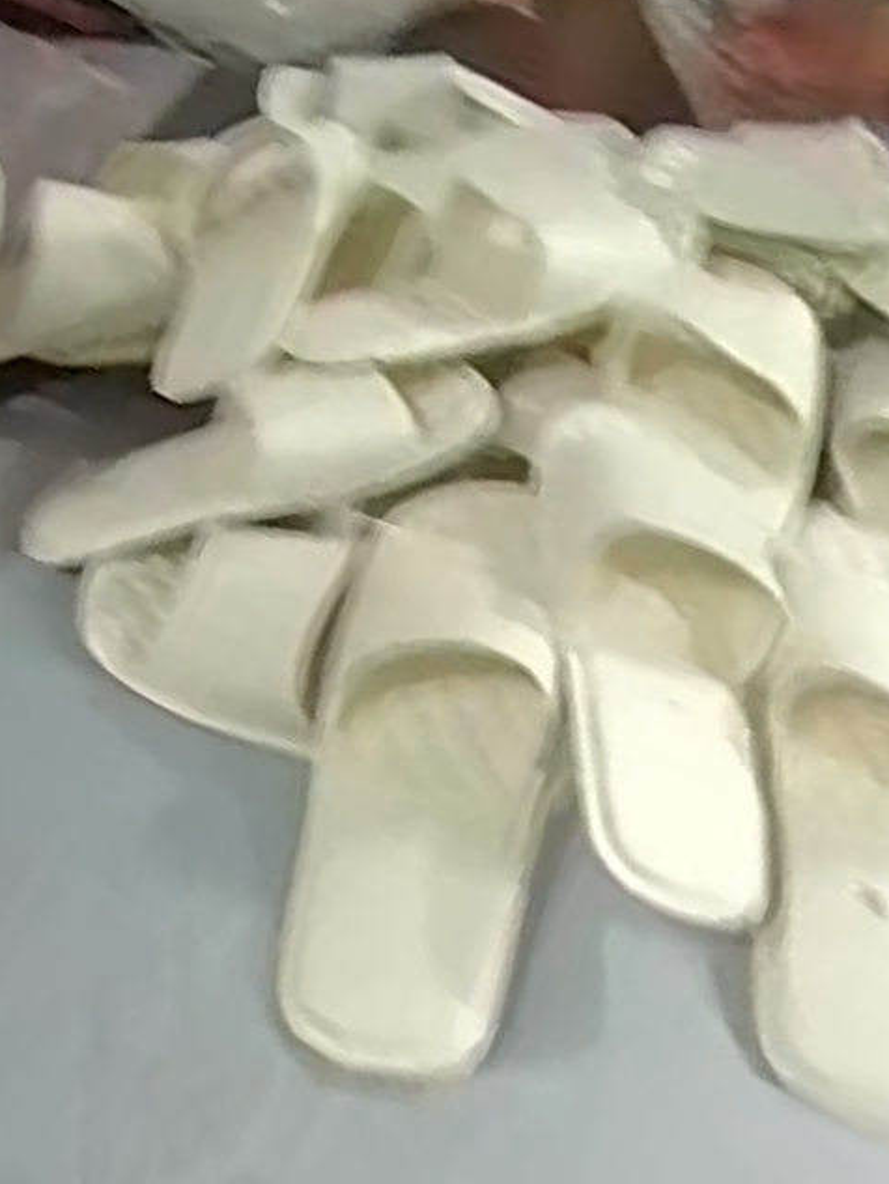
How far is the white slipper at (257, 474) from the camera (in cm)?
63.6
